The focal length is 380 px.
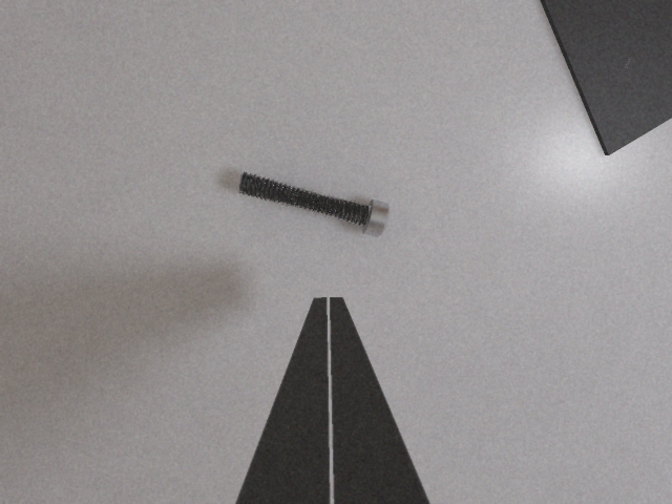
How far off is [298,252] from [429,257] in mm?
49

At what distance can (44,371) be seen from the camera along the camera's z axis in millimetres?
155

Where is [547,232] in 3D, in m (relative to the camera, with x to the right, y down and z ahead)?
(0.079, -0.007, 0.143)

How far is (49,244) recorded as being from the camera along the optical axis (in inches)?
5.49

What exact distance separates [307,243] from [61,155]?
0.290ft

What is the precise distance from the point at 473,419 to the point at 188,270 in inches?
5.28

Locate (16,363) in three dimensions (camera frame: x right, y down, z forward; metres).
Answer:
(-0.127, 0.045, 0.153)

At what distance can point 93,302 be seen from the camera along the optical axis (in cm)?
14.6

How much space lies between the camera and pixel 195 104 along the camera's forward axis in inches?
4.99

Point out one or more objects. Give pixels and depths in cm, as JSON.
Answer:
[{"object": "bolt", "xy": [318, 203], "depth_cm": 12.8}]

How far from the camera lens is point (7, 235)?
13.8cm

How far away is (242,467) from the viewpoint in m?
0.171

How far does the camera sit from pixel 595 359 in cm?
15.9

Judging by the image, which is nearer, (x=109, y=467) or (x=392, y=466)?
(x=392, y=466)

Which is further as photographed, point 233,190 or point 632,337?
point 632,337

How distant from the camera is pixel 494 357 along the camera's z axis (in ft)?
0.518

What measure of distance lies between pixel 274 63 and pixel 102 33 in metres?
0.054

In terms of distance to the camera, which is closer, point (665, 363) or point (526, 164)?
point (526, 164)
